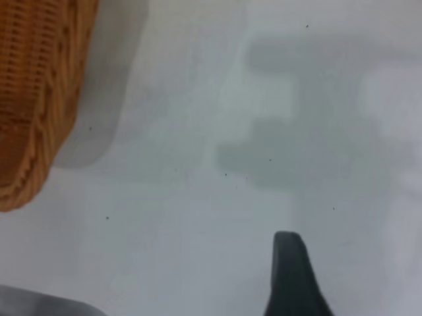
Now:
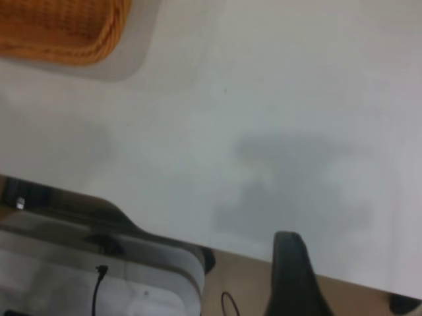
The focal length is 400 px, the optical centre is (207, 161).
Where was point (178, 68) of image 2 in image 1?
[163, 148]
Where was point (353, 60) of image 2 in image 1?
[389, 132]
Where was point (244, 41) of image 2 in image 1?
[246, 112]
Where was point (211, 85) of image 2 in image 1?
[207, 167]
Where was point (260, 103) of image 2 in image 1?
[268, 187]
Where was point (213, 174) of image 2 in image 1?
[213, 270]
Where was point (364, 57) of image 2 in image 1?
[404, 128]
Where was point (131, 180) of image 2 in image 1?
[115, 278]
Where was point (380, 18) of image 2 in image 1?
out of view
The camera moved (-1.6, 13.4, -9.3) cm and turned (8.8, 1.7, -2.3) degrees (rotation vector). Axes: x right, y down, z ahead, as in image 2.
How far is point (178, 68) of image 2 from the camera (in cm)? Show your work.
Match in image 1: (163, 148)
Lens distortion: small
With the camera's turn undone = (163, 148) rotated by (-8.8, -1.7, 2.3) degrees = (150, 208)
Parallax in y = 208 - 68 = 140 px
Pixels from centre = 208 - 161 = 47 px
Depth = (focal length * move down - pixels from centre * move ahead) / parallax = (400 * 13.4 - 47 * (-9.3)) / 140 = (5360 - (-437.1)) / 140 = 5797.1 / 140 = 41.4 cm
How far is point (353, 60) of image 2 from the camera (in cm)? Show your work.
Match in image 1: (389, 132)
Lens distortion: small
With the camera's turn undone = (389, 132) rotated by (-8.8, -1.7, 2.3) degrees = (375, 201)
Parallax in y = 201 - 60 = 141 px
Pixels from centre = 201 - 161 = 40 px
Depth = (focal length * move down - pixels from centre * move ahead) / parallax = (400 * 13.4 - 40 * (-9.3)) / 141 = (5360 - (-372)) / 141 = 5732 / 141 = 40.7 cm
